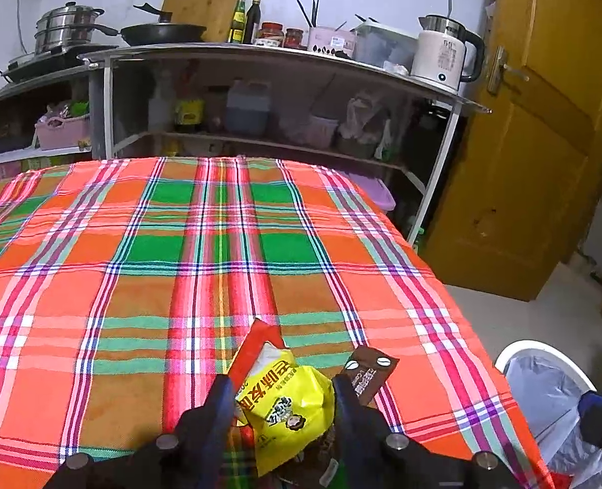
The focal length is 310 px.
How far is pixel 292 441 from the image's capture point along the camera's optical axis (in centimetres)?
10.3

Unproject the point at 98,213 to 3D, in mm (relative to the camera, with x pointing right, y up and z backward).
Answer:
(-192, 38, -251)

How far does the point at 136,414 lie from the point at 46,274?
14.2cm

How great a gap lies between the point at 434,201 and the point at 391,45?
589mm

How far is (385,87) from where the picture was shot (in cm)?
95.1

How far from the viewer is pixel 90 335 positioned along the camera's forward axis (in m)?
0.14

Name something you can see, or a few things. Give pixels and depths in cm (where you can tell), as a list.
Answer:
- metal shelf (287, 52): 67.9 cm
- desk (136, 272): 19.5 cm
- kettle (443, 59): 67.4 cm
- yellow door (538, 151)
- yellow snack bag (287, 411): 10.7 cm
- brown wrapper (367, 376): 15.1 cm

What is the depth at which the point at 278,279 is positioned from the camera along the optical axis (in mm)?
217

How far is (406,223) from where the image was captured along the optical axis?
1069mm

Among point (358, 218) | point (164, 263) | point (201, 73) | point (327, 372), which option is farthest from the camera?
point (201, 73)

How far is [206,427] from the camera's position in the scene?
7.3 cm

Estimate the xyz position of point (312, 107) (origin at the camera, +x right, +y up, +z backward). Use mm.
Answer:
(49, 534, -1117)

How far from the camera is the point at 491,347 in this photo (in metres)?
0.95

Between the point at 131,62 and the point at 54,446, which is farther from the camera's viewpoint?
the point at 131,62

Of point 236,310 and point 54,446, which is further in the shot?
point 236,310

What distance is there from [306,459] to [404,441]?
5.8 centimetres

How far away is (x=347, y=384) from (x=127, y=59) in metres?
1.00

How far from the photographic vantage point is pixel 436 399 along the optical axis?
151 mm
